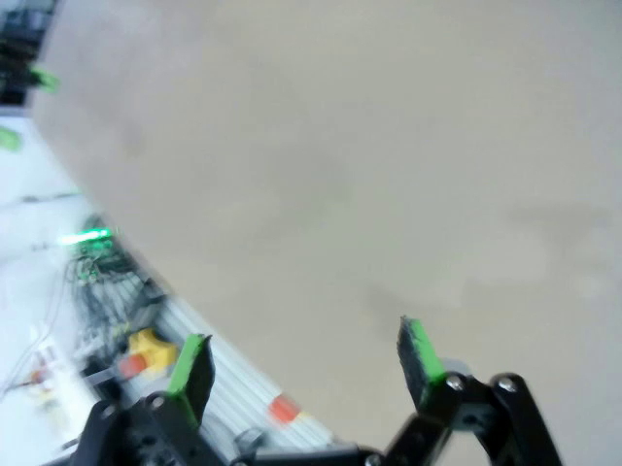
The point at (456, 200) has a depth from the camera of 23 cm.
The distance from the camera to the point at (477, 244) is 23 cm.
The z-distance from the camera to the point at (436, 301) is 25 cm.
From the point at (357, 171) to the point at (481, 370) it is 18 cm.
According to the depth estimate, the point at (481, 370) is 24 cm from the camera.
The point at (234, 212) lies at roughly 33 cm from the camera.
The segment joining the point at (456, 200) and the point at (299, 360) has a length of 20 cm.
